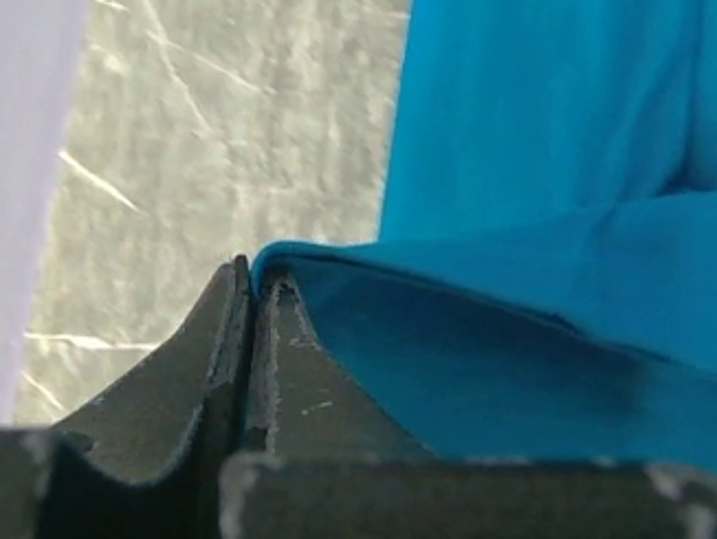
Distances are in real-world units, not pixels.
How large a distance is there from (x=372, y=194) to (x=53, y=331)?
0.186m

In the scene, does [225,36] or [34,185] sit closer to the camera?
[225,36]

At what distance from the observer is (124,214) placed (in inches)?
15.37

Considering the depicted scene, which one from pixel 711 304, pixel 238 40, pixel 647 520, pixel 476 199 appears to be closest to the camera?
pixel 647 520

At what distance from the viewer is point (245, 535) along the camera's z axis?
3.2 centimetres

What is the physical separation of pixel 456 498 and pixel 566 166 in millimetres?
250

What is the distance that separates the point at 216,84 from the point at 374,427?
0.304 m

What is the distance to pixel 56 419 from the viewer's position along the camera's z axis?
1.325 feet

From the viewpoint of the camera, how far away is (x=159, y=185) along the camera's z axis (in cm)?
37.9

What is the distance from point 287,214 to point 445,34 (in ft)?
0.306

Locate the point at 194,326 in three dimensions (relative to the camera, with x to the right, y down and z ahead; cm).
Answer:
(-2.2, 0.7, 11.4)

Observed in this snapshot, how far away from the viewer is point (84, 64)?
0.416 metres

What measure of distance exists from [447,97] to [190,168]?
0.128 meters

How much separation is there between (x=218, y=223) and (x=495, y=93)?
0.132 metres

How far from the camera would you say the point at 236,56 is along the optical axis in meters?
0.361

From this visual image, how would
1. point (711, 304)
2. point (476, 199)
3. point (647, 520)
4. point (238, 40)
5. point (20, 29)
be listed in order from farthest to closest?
point (20, 29) > point (238, 40) > point (476, 199) > point (711, 304) > point (647, 520)

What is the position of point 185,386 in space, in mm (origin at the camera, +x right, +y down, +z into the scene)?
(-19, 12, 93)

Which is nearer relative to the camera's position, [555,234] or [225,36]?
[555,234]

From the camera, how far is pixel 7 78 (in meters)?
0.397

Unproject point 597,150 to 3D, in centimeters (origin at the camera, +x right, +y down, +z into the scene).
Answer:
(7.3, -3.7, 26.7)

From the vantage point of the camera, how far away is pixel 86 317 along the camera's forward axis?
1.304ft

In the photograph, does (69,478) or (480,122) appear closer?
(69,478)

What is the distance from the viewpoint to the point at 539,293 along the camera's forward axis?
0.256 meters
